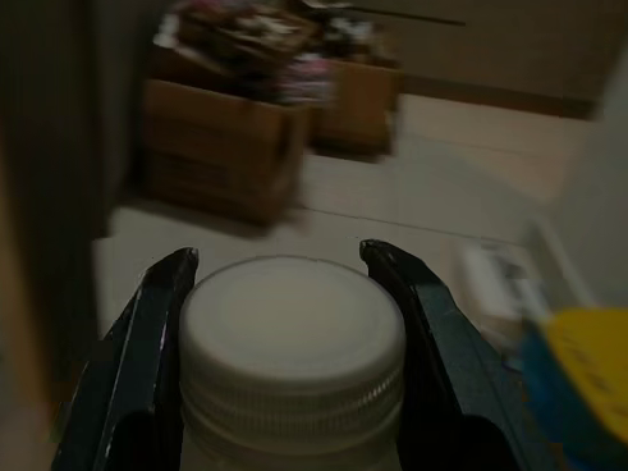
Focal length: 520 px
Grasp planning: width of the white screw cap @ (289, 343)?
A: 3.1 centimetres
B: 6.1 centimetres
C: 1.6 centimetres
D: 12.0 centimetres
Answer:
A
